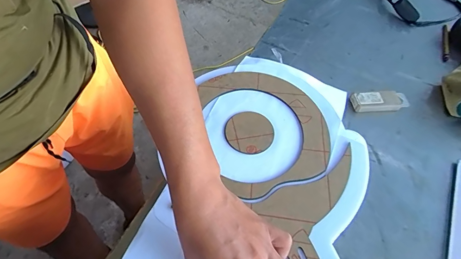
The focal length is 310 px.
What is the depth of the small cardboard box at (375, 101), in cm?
56.4
